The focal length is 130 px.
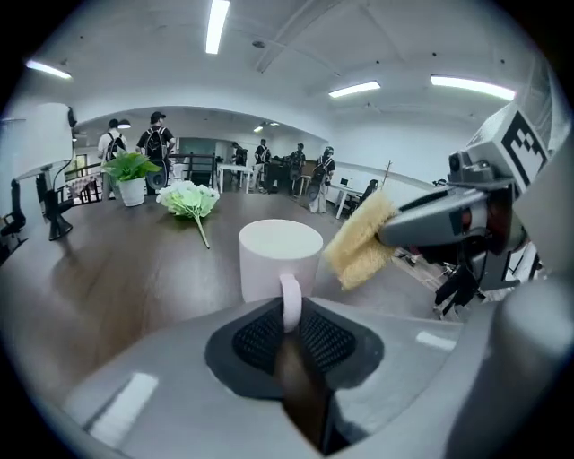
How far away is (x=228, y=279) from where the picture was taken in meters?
0.18

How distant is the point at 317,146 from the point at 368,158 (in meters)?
1.68

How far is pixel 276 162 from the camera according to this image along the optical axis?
9.189 ft

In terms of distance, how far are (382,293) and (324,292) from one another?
11.4 cm

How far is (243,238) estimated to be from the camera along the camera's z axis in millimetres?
125

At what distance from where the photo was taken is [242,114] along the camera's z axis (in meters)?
2.62

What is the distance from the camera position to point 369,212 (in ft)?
0.38

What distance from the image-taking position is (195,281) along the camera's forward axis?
16.0 cm

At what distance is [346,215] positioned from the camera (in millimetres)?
3336

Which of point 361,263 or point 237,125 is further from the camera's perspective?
point 237,125

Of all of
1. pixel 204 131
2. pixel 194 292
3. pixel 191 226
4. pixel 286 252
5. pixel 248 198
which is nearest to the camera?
pixel 286 252

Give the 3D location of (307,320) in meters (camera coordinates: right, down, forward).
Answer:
(0.014, 0.066, 0.089)

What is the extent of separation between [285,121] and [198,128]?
8.697ft

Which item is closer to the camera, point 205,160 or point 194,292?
point 194,292

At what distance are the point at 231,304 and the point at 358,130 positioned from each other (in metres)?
4.61

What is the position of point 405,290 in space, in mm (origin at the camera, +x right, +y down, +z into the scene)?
(236, 119, 210)

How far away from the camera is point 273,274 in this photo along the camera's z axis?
0.369ft

